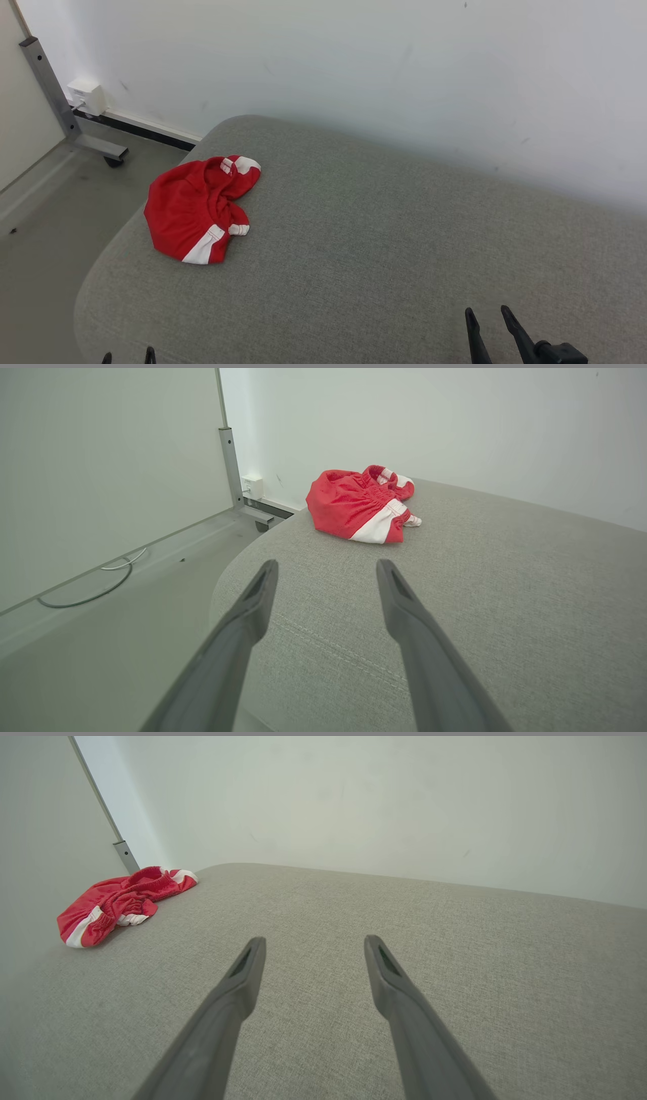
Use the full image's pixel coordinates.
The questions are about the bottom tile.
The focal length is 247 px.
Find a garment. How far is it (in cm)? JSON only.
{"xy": [119, 903], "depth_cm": 36.9}
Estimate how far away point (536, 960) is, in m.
0.211
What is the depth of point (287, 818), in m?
0.653
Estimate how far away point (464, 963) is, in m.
0.217
